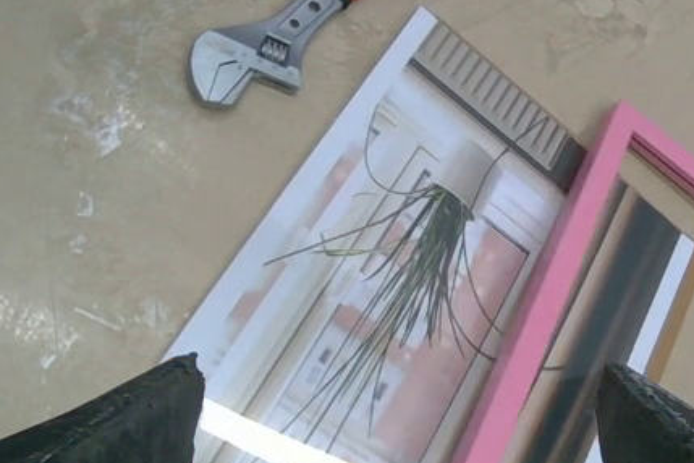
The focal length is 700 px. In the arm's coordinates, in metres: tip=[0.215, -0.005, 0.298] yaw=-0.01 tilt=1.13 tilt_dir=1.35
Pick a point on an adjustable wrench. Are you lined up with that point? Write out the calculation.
Adjustable wrench: pixel (243, 52)
Going straight down, the gripper lands at: (216, 408)
Gap right in the image ≈ -0.003 m
Gap up in the image ≈ 0.216 m
Image right, in the arm's axes = (cos(yaw), sin(yaw)) = (cos(-0.01), sin(-0.01)) = (1.000, -0.010)
Image up, in the arm's axes = (-sin(yaw), cos(yaw)) = (0.010, 1.000)
Move = gap right × image right + gap up × image up = -0.003 × (1.000, -0.010) + 0.216 × (0.010, 1.000) = (-0.001, 0.216) m
New position = tip + move = (0.215, -0.005) + (-0.001, 0.216) = (0.214, 0.211) m
Distance to move = √((-0.001)² + 0.216²) = 0.216 m
Lined up (within 0.02 m)? 0.216 ≥ 0.02, so no
